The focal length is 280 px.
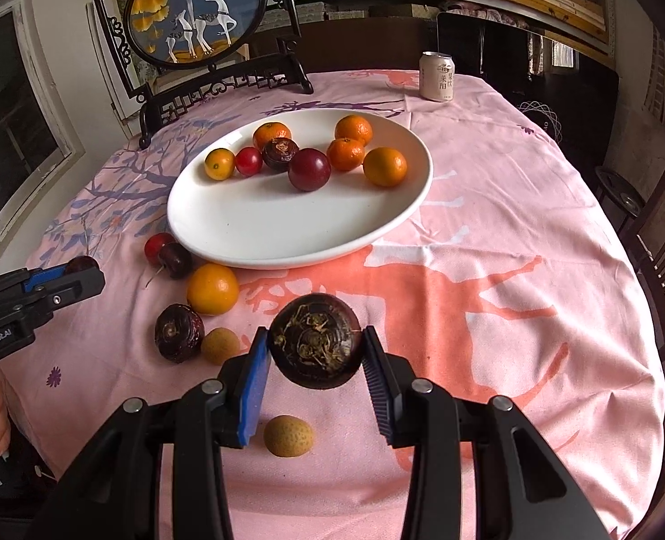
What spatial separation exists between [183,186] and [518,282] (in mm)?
317

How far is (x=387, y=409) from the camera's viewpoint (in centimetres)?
7.3

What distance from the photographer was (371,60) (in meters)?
0.906

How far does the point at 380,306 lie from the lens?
0.179m

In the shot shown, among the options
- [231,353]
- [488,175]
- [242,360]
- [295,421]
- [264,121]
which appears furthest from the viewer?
[264,121]

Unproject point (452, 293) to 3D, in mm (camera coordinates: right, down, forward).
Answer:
(82, 16, 176)

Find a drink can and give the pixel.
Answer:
[437,76]

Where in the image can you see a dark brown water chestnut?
(315, 340)

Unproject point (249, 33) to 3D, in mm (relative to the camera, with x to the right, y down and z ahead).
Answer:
(-165, -492, 398)

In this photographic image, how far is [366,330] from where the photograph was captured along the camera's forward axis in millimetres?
113

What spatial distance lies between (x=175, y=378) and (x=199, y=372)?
2.0 cm

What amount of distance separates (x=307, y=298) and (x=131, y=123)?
5.418ft

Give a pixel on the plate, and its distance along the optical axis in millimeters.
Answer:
(254, 222), 233 millimeters

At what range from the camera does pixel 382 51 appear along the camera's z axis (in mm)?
865

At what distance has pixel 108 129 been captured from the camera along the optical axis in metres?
0.944

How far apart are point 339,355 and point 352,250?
0.261 ft

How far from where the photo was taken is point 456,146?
0.289 meters

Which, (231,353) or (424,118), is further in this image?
(424,118)

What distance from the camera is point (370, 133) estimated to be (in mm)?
269
